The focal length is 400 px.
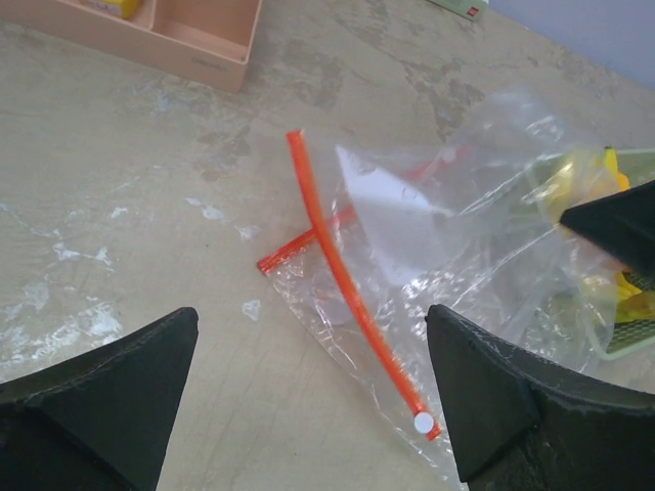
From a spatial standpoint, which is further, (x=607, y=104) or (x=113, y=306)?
(x=607, y=104)

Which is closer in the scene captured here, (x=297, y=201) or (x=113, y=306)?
(x=113, y=306)

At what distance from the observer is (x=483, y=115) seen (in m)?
0.525

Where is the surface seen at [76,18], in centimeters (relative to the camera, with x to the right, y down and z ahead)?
(-21.3, -19.1, 32.6)

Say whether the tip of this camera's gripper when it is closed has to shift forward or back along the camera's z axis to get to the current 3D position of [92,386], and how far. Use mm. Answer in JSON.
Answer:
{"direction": "back", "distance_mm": 67}

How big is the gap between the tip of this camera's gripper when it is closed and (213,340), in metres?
0.197

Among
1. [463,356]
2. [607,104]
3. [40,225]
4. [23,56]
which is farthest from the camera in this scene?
[607,104]

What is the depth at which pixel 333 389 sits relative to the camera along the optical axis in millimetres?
342

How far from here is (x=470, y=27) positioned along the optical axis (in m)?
0.575

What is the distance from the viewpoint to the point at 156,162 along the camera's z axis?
13.55 inches

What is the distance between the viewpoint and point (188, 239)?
0.334 m

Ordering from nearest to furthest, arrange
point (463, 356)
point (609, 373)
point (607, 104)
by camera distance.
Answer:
point (463, 356) < point (609, 373) < point (607, 104)

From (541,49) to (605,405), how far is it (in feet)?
2.390

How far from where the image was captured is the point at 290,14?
45.3 cm

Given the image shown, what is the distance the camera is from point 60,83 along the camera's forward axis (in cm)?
33.4

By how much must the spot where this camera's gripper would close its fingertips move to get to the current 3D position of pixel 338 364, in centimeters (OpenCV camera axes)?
(1.3, 7.7, 20.1)

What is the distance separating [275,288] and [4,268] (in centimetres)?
19.8

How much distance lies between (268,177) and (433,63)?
0.972 feet

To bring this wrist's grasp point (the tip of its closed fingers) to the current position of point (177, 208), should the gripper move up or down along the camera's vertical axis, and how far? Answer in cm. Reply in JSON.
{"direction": "up", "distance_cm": 6.0}

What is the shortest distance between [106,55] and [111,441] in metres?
0.379

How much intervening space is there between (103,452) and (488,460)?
8.7cm

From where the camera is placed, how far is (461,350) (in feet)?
0.367

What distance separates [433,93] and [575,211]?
27.5cm

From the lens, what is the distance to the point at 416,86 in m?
0.494

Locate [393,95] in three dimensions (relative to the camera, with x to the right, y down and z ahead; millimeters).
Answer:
(73, -184, 475)

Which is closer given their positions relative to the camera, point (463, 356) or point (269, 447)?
point (463, 356)

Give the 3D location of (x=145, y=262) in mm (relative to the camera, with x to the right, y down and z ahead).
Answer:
(-149, 11, 316)
